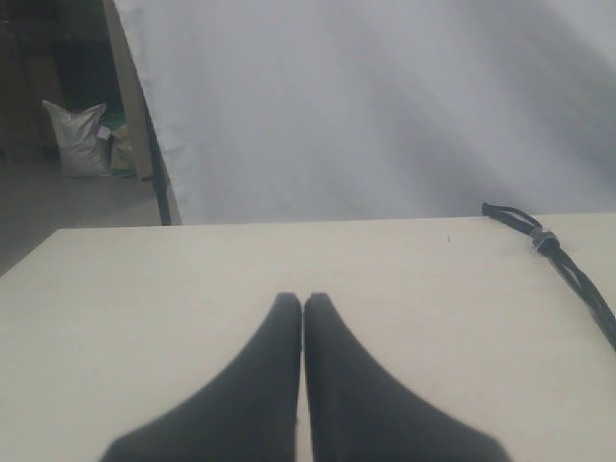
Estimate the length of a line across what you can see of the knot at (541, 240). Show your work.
Physical size ≈ 2.8 cm
Edge pixels: (534, 246), (553, 233)
Size in pixels = √((553 − 534)² + (246 − 233)²) = 23 px
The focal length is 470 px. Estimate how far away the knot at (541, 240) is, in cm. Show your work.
Distance = focal length × physical size / size in pixels = 470 × 2.8 / 23 = 57.2 cm
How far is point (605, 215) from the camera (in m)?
0.709
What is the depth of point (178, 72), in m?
0.891
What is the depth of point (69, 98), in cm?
296.6
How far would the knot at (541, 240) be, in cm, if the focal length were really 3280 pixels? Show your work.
Distance = focal length × physical size / size in pixels = 3280 × 2.8 / 23 = 399.3 cm
